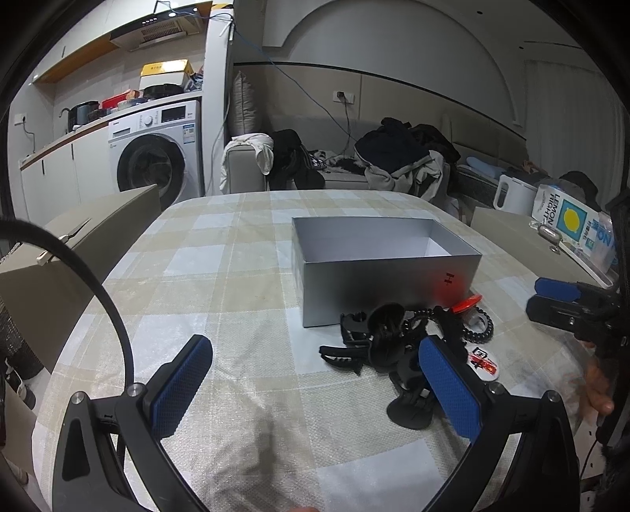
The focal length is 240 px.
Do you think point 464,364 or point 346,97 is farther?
point 346,97

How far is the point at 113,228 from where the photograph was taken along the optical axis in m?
0.340

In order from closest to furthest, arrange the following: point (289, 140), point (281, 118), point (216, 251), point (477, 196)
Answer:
point (216, 251) < point (289, 140) < point (281, 118) < point (477, 196)

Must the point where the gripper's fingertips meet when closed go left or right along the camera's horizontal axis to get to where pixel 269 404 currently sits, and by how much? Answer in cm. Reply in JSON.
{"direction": "left", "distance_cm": 3.0}

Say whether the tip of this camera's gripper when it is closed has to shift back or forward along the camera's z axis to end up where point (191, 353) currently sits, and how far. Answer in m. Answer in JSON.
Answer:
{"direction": "back", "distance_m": 0.043}

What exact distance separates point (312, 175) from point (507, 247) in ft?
3.338

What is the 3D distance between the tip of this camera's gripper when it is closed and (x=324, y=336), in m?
0.075

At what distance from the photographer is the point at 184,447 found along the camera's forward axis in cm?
10.5

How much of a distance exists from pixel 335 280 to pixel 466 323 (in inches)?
5.86

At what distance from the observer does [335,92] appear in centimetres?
156.8

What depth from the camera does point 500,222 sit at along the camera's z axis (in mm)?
399

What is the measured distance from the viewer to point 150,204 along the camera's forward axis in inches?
19.56

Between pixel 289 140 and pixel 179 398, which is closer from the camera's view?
pixel 179 398

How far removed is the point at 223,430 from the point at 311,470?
6.1 centimetres

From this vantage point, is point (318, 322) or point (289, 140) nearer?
point (318, 322)

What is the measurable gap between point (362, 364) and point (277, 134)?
57.88 inches

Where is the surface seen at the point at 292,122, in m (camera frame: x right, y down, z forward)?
(-0.162, -1.063, 1.530)

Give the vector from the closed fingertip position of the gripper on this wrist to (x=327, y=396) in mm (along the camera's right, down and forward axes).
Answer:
(9, 53, 21)

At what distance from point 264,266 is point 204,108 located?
1.276 meters

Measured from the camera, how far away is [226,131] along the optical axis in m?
1.186

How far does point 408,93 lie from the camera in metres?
1.642

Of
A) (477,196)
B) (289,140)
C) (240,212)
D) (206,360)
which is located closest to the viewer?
(206,360)

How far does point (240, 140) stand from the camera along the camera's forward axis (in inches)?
42.26

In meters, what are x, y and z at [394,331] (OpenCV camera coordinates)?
(0.057, 0.044, 0.162)

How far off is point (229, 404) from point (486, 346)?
0.757 feet

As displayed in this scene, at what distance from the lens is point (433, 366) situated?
9.3 cm

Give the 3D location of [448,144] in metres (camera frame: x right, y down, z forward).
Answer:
(0.923, -0.864, 1.335)
